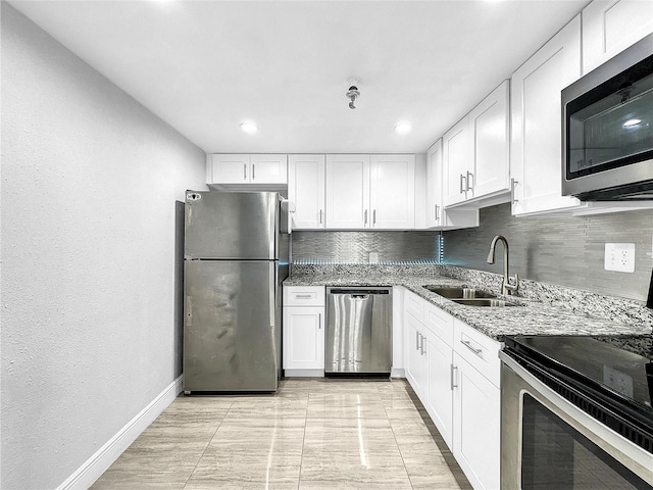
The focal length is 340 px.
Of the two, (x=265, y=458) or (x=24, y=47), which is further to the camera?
(x=265, y=458)

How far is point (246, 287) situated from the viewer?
2.92m

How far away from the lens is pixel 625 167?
1.02 metres

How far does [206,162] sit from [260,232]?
1.21 meters

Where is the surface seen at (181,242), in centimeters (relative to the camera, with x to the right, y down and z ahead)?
(-126, -2, 296)

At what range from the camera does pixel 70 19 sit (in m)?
1.47

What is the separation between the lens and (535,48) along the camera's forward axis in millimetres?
1650

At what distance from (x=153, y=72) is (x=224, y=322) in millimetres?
1904

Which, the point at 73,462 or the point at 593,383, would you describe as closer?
the point at 593,383

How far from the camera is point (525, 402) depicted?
3.87 feet

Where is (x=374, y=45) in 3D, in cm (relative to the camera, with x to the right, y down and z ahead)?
(23, -95, 163)

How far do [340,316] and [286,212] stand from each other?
3.75 ft

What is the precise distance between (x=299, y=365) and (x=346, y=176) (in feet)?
6.43

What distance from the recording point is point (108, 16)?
1.45m

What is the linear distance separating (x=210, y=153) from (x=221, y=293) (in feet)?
5.09

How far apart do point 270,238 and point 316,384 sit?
141cm

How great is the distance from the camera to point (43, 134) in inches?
60.7

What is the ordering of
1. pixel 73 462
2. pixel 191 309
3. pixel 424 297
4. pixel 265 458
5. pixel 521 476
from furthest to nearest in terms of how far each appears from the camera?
pixel 191 309 > pixel 424 297 > pixel 265 458 > pixel 73 462 > pixel 521 476

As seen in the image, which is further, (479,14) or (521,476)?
(479,14)

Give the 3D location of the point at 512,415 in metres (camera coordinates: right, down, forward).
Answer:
(0.68, 0.63, 1.25)

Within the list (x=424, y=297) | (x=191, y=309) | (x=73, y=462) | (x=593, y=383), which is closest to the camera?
(x=593, y=383)

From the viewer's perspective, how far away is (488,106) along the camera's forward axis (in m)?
2.12

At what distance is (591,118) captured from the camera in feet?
3.89
